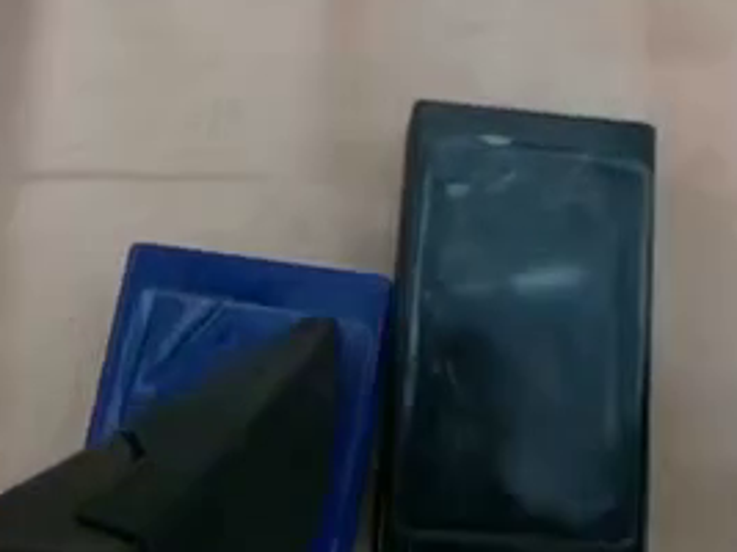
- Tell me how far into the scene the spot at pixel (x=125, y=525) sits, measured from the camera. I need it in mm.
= 62
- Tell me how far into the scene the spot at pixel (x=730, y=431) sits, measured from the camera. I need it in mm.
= 125
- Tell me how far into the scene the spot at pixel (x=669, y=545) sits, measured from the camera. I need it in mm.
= 124
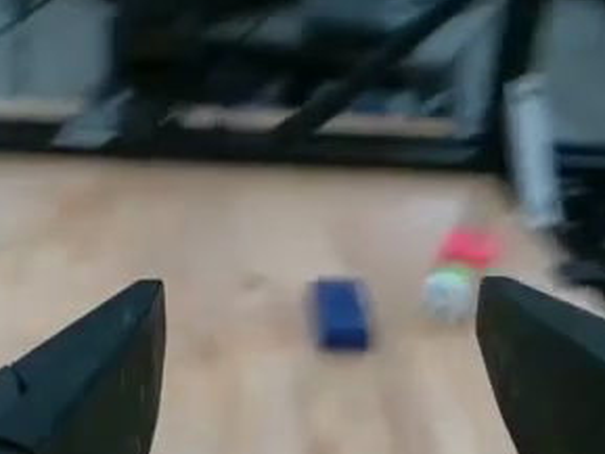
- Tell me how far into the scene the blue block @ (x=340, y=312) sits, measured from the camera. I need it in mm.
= 441
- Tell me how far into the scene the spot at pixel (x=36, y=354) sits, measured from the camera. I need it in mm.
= 78
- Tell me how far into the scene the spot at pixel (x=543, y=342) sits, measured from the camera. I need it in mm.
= 89
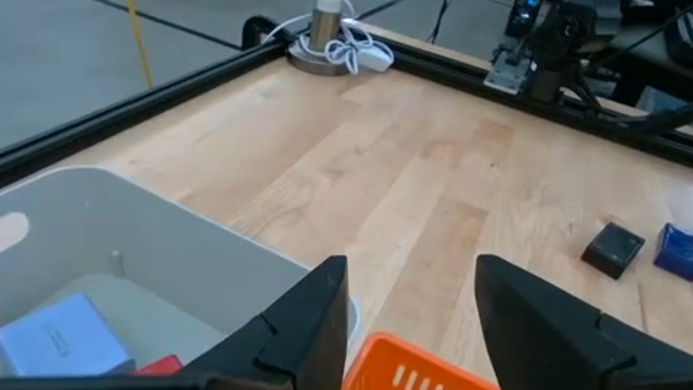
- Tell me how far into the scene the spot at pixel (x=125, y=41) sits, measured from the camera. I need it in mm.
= 2728
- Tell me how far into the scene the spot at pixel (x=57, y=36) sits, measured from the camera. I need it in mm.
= 2632
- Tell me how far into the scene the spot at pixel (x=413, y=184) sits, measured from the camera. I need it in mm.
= 466
